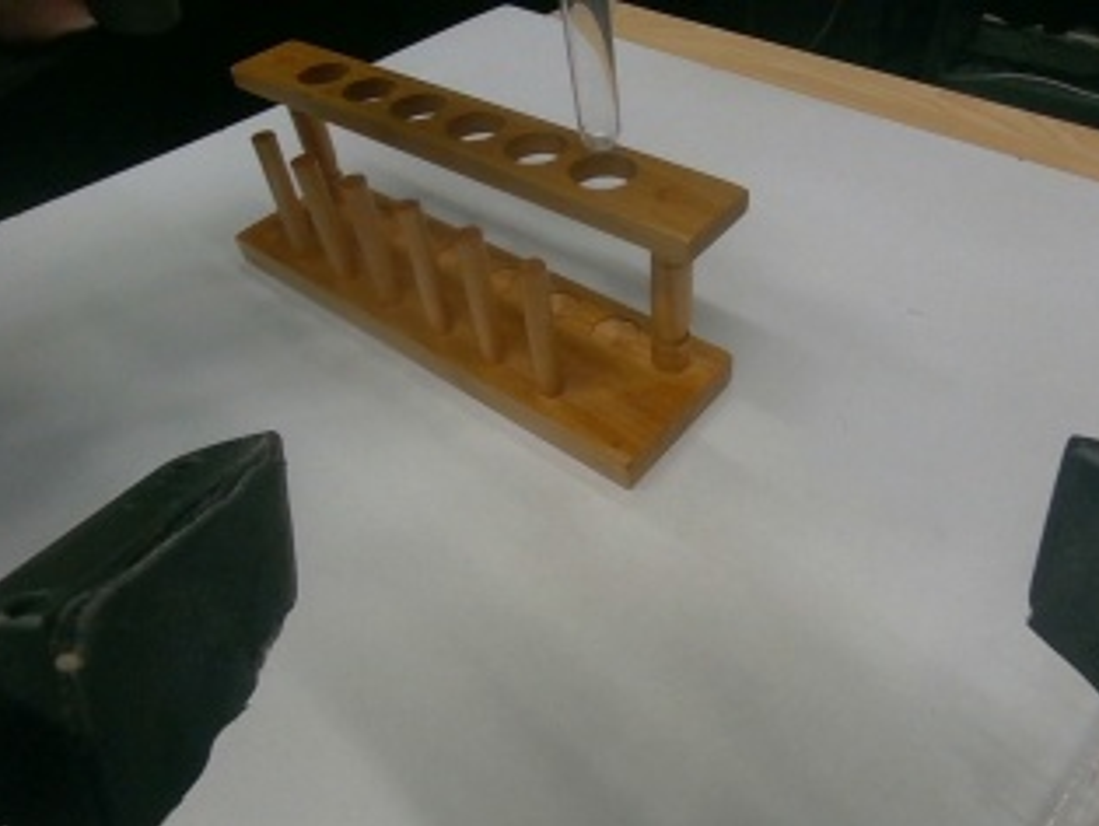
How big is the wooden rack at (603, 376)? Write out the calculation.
True span ≈ 20.4 cm
Edges: (273, 199), (718, 347)
Apparent span = √((718 − 273)² + (347 − 199)²) = 469 px
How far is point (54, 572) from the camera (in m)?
0.06
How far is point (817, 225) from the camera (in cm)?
36.9
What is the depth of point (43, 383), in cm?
32.8
